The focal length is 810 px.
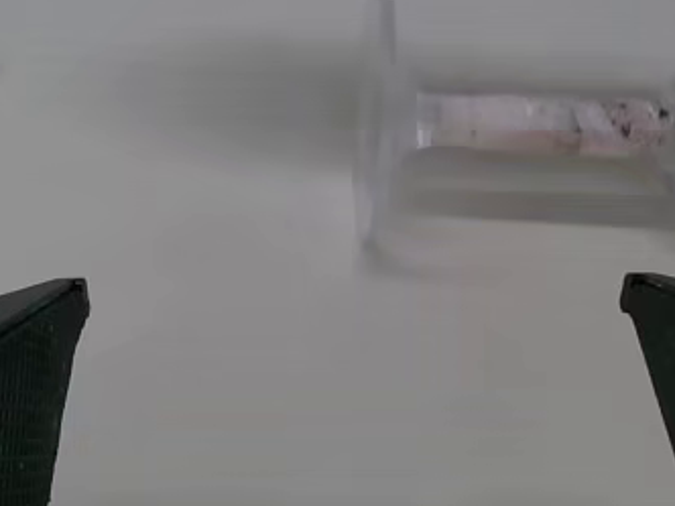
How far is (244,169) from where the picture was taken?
26.1cm

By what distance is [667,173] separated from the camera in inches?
9.96

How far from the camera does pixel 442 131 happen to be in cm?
24.9

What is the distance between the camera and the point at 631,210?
0.813 ft

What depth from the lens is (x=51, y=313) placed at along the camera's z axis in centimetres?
8.7

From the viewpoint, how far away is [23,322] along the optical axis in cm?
7.9

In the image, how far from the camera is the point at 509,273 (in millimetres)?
229

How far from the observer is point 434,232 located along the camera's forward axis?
24.1 centimetres
